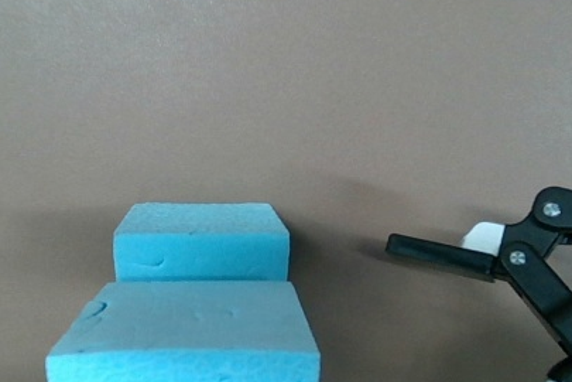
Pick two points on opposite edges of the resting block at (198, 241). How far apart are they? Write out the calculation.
Actual size ≈ 5.6 cm
Edges: (115, 241), (288, 242)
Apparent size = √((288 - 115)² + (242 - 241)²) = 173 px
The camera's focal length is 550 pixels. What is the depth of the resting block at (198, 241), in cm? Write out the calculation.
Depth = focal length · actual size / apparent size = 550 · 5.6 / 173 = 17.8 cm
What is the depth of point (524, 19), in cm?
23.1
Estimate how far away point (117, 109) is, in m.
0.23
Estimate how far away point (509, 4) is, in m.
0.23
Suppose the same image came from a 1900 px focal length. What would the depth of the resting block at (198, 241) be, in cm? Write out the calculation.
Depth = focal length · actual size / apparent size = 1900 · 5.6 / 173 = 61.5 cm
